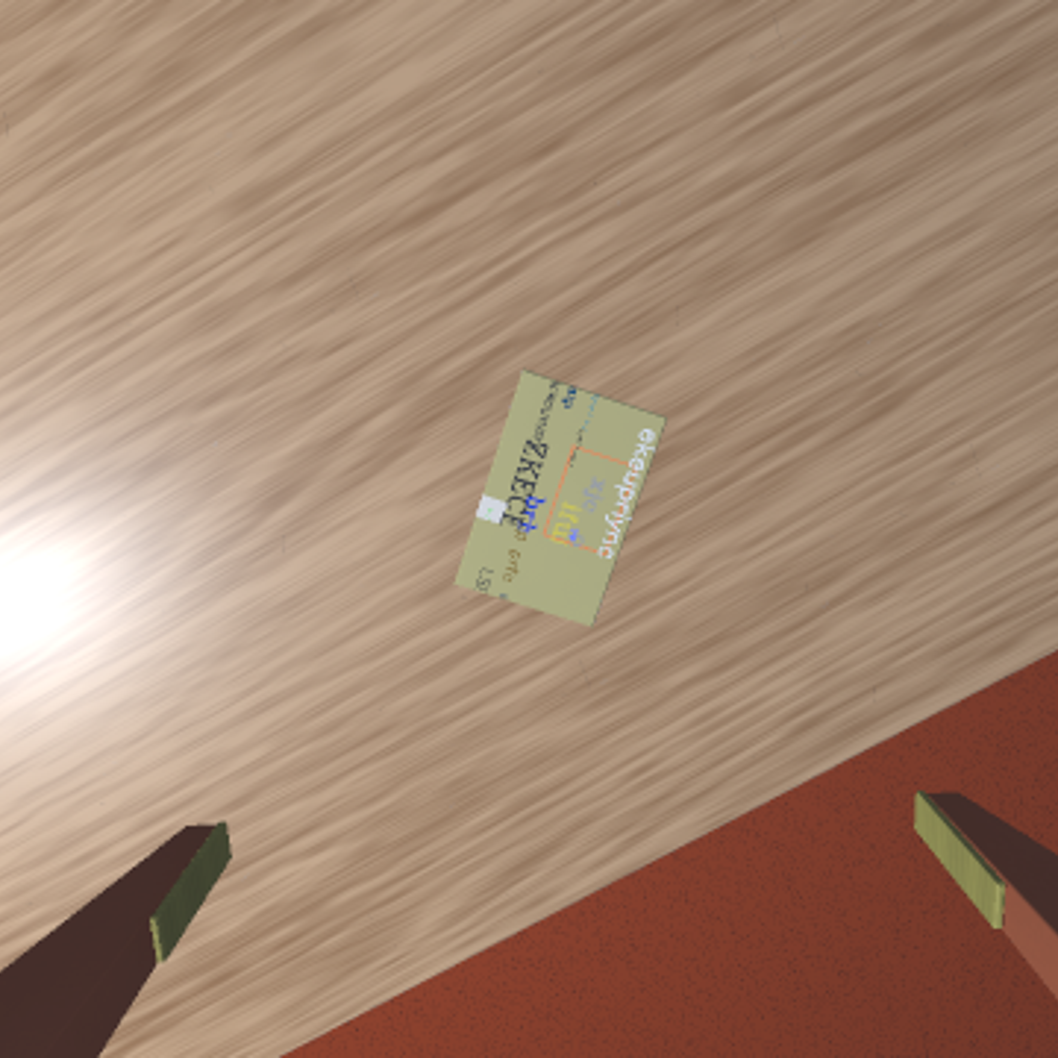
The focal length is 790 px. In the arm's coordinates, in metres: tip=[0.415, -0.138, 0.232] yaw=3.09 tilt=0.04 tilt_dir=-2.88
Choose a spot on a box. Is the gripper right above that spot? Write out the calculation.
Box: at (559, 498)
Going straight down, the gripper lands at: (536, 534)
Gap right in the picture ≈ 0.011 m
Gap up in the picture ≈ 0.016 m
Picture right, in the arm's axes = (cos(yaw), sin(yaw)) = (cos(3.09), sin(3.09)) = (-0.999, 0.052)
Picture up, in the arm's axes = (-sin(yaw), cos(yaw)) = (-0.052, -0.999)
Move = gap right * picture right + gap up * picture up = 0.011 * (-0.999, 0.052) + 0.016 * (-0.052, -0.999) = (-0.012, -0.015) m
Target = tip + move = (0.415, -0.138) + (-0.012, -0.015) = (0.403, -0.153) m
Length of the move = sqrt((-0.012)^2 + (-0.015)^2) = 0.019 m
Lined up (within 0.02 m)? 0.019 < 0.02, so yes
